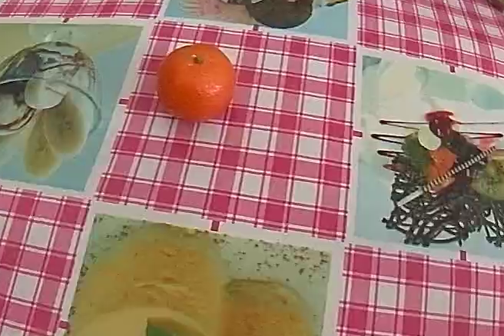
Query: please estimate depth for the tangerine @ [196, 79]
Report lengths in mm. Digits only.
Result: 218
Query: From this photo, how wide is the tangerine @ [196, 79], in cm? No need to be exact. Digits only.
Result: 4
